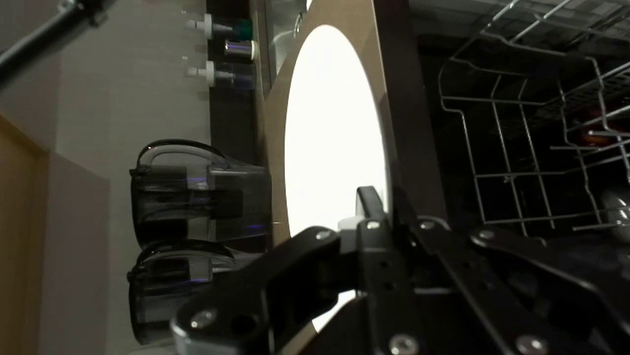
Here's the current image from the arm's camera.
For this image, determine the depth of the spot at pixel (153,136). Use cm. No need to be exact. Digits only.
88

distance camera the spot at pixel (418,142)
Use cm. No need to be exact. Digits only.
30

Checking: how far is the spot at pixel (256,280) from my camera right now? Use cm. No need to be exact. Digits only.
10

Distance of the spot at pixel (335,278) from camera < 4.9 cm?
No

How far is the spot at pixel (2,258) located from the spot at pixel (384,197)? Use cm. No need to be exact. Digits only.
78

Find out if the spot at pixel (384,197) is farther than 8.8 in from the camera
No

